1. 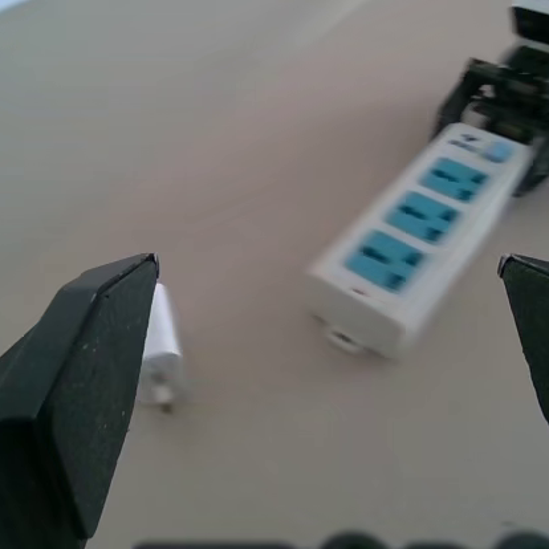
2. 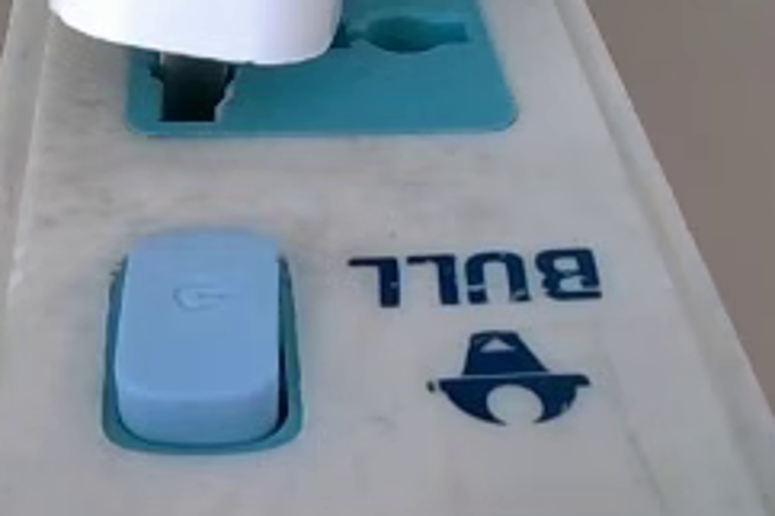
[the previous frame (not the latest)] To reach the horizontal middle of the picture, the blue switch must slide left.
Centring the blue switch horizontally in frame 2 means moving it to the right.
